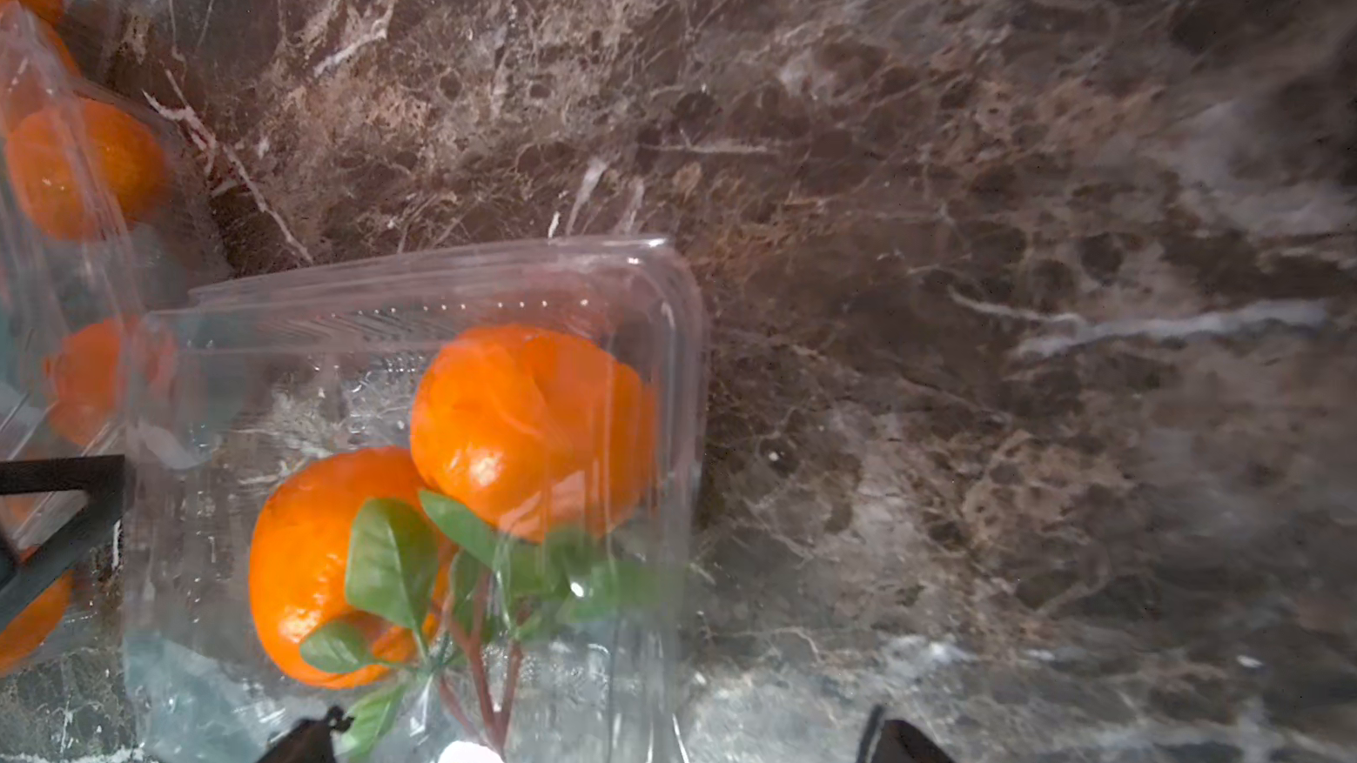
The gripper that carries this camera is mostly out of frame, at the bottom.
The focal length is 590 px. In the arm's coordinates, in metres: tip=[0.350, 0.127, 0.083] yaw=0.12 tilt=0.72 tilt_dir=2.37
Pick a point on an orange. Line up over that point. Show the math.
Orange: at (126, 155)
Spot straight below the gripper: (731, 632)
Error right in the image ~ -0.231 m
Error up in the image ~ 0.157 m
Image right, in the arm's axes = (cos(yaw), sin(yaw)) = (cos(0.12), sin(0.12)) = (0.993, 0.120)
Image up, in the arm's axes = (-sin(yaw), cos(yaw)) = (-0.120, 0.993)
Move = error right * image right + error up * image up = -0.231 * (0.993, 0.120) + 0.157 * (-0.120, 0.993) = (-0.248, 0.128) m
Target = tip + move = (0.350, 0.127) + (-0.248, 0.128) = (0.102, 0.255) m
Length of the move = sqrt((-0.248)**2 + 0.128**2) = 0.279 m
Already lined up (within 0.02 m)? 0.279 >= 0.02, so no
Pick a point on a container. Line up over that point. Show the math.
Container: at (300, 398)
Spot straight below the gripper: (731, 632)
Error right in the image ~ -0.177 m
Error up in the image ~ 0.067 m
Image right, in the arm's axes = (cos(yaw), sin(yaw)) = (cos(0.12), sin(0.12)) = (0.993, 0.120)
Image up, in the arm's axes = (-sin(yaw), cos(yaw)) = (-0.120, 0.993)
Move = error right * image right + error up * image up = -0.177 * (0.993, 0.120) + 0.067 * (-0.120, 0.993) = (-0.184, 0.045) m
Target = tip + move = (0.350, 0.127) + (-0.184, 0.045) = (0.166, 0.172) m
Length of the move = sqrt((-0.184)**2 + 0.045**2) = 0.189 m
Already lined up (within 0.02 m)? 0.189 >= 0.02, so no
